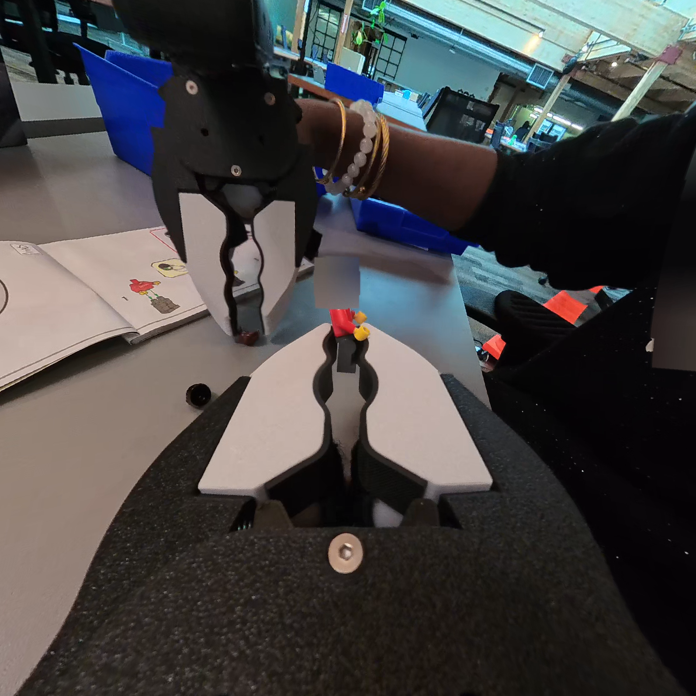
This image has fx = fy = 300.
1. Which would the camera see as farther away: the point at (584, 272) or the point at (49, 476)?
the point at (584, 272)
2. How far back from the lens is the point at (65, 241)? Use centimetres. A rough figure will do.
24 centimetres
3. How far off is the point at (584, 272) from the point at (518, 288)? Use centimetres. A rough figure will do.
251 centimetres
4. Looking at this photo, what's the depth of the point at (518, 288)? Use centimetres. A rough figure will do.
249 centimetres
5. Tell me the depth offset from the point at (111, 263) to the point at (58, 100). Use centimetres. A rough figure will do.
23 centimetres
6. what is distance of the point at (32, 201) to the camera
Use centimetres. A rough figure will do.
27 centimetres
